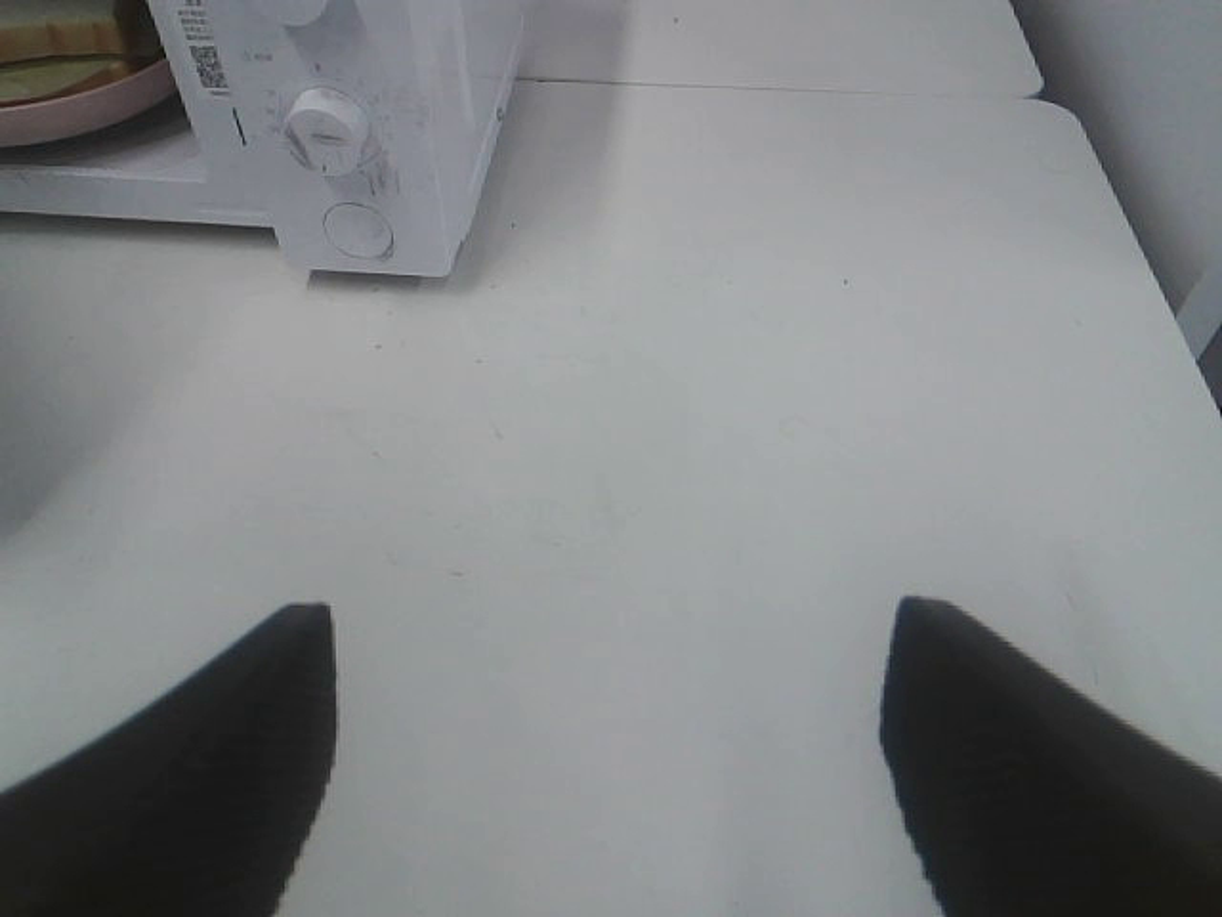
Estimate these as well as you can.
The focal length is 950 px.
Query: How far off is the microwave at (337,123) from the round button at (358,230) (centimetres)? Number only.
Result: 7.5
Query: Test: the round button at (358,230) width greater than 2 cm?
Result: Yep.
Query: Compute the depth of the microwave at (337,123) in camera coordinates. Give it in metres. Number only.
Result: 0.443
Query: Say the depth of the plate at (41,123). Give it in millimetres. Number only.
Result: 518
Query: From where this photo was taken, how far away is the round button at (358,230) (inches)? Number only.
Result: 20.0
